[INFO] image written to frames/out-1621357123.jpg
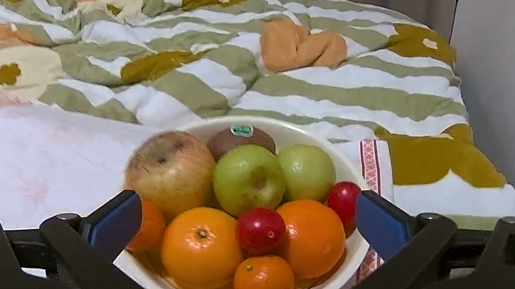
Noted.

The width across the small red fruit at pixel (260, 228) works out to 31 millimetres.
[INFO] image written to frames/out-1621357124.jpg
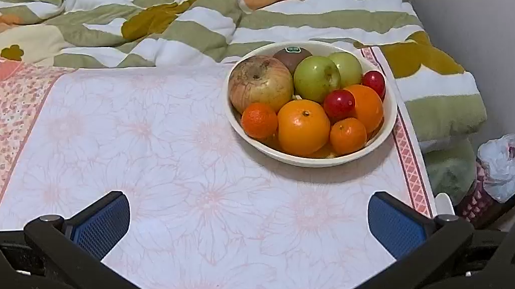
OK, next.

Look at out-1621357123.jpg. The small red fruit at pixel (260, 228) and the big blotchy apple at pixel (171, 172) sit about 76 millimetres from each other.
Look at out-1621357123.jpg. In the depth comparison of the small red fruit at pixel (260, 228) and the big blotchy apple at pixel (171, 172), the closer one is the small red fruit.
